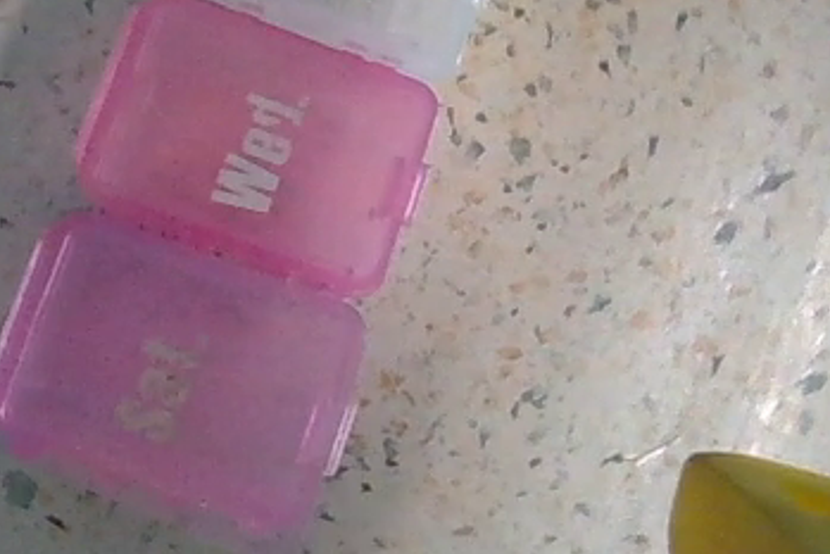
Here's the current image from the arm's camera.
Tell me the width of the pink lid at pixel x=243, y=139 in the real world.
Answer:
roughly 28 mm
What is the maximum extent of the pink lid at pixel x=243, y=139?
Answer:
roughly 40 mm
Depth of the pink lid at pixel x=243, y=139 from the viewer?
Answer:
roughly 110 mm
